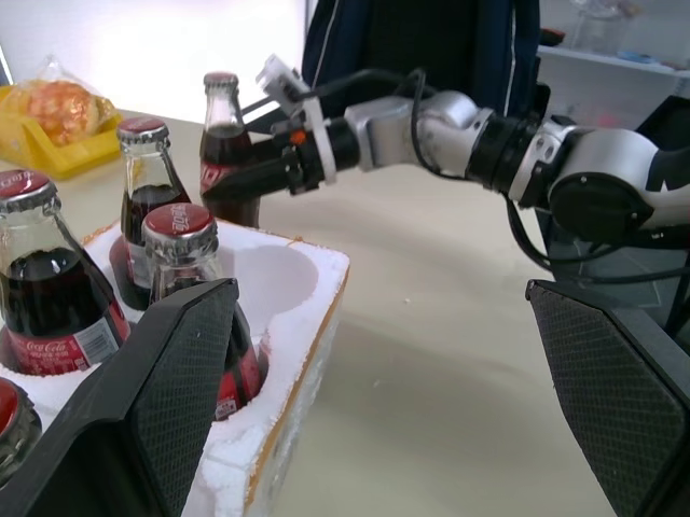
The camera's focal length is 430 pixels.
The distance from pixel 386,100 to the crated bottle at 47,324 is 298 mm.
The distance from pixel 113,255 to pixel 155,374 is 262 mm.
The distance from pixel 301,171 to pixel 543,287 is 291 mm.
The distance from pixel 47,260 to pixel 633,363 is 228 mm.
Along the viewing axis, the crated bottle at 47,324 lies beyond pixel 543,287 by 108 mm.
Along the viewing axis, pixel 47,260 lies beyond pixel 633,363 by 132 mm.
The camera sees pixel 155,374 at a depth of 62 mm.
